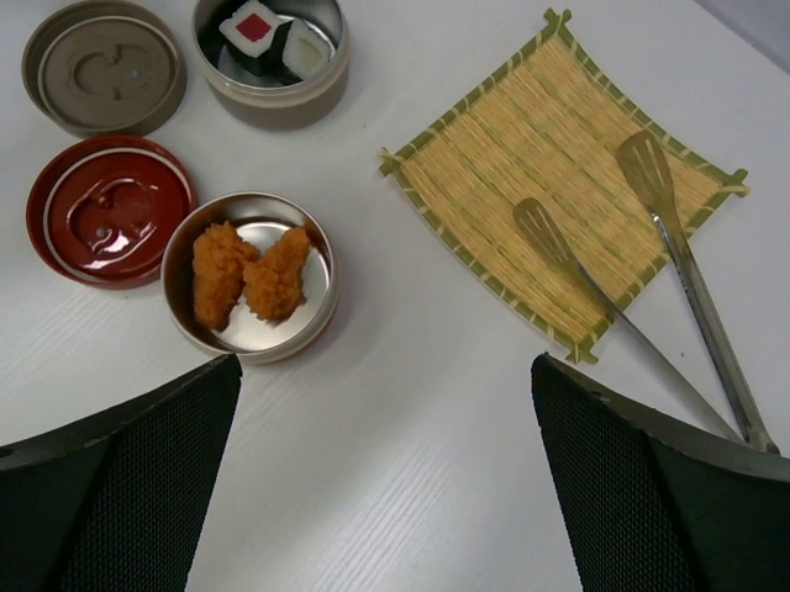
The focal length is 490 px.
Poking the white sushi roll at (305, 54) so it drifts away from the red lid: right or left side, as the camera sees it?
left

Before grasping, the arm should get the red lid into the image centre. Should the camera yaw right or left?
left

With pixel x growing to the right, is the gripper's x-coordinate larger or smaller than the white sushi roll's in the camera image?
larger

